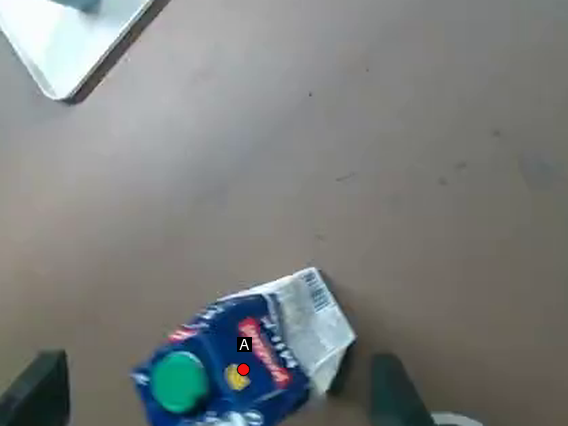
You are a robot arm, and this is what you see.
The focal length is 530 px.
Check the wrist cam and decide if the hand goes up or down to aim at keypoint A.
Down.
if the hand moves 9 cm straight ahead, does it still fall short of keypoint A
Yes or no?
Yes.
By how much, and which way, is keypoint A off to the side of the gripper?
Right: 0.3 cm.
